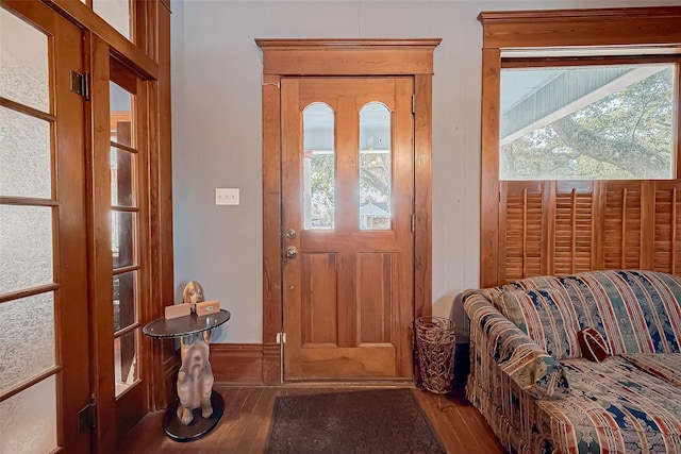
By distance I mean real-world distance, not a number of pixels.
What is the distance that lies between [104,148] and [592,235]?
112 inches

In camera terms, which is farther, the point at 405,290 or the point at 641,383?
the point at 405,290

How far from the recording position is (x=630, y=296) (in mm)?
1585

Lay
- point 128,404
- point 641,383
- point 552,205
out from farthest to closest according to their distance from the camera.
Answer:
point 552,205
point 128,404
point 641,383

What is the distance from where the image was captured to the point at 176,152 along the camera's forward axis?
1.84 meters

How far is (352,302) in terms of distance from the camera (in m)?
1.95

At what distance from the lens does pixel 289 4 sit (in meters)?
1.91

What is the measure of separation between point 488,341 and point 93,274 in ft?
6.23

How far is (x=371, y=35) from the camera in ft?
6.25

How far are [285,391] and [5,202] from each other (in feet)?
5.45

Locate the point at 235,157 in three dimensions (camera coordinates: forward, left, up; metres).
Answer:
(1.93, 0.71, 0.47)

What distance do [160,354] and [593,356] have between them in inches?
91.7

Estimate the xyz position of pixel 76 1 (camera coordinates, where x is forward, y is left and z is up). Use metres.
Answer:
(1.20, 1.11, 0.94)

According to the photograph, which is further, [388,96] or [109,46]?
[388,96]

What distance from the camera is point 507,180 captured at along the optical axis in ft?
6.42

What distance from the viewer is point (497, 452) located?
1393 millimetres

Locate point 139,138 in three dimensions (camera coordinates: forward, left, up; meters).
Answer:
(1.62, 1.13, 0.50)

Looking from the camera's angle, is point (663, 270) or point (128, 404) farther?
point (663, 270)

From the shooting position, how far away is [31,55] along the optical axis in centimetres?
111

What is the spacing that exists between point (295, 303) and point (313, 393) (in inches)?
22.6

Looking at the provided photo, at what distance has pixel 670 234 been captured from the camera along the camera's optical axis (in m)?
1.86

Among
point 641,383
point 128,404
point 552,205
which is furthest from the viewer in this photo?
point 552,205

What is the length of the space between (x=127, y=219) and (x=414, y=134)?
179cm
